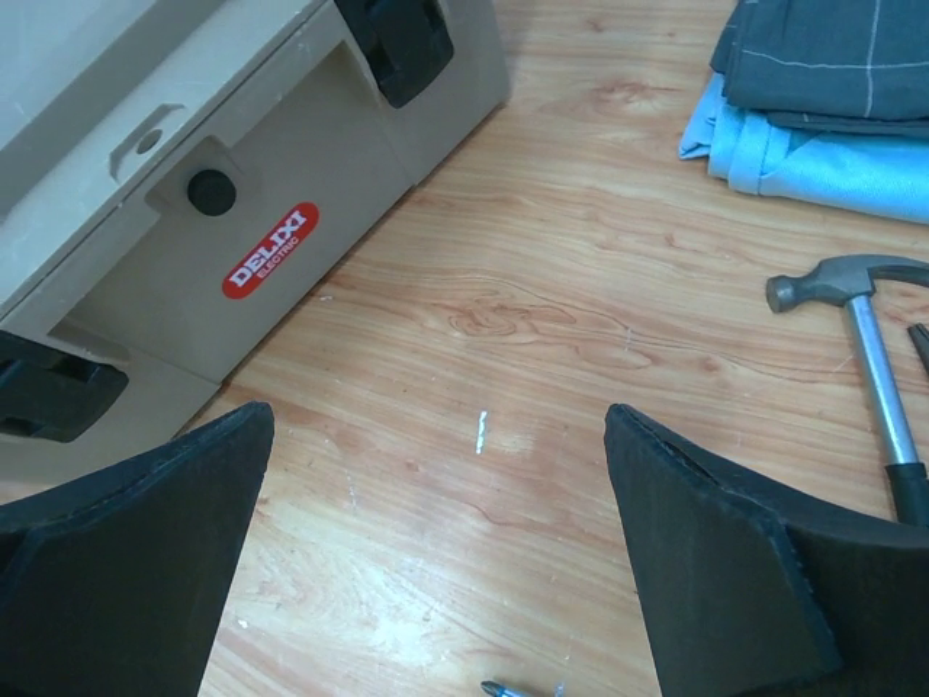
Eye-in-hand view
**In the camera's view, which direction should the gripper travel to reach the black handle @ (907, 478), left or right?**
Right.

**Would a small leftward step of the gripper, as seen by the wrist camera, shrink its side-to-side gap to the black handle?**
No.

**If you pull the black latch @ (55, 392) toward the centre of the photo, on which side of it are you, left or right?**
Right.

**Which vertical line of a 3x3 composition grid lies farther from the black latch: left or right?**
Right.

